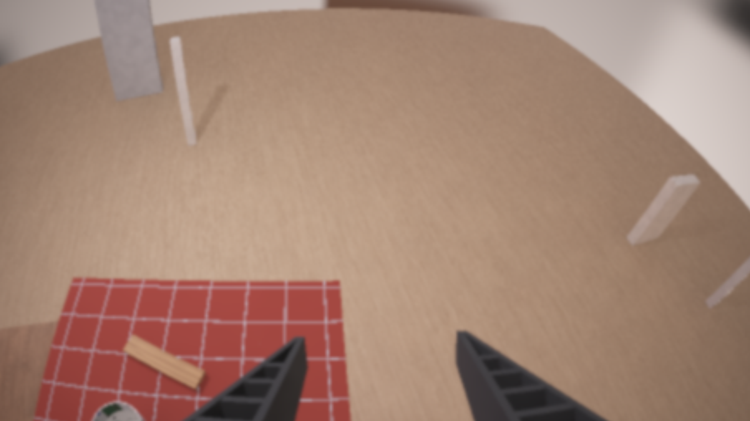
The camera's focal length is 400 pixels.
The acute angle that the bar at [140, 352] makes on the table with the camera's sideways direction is 17°.
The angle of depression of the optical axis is 44°.
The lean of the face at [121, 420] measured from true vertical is 89°.
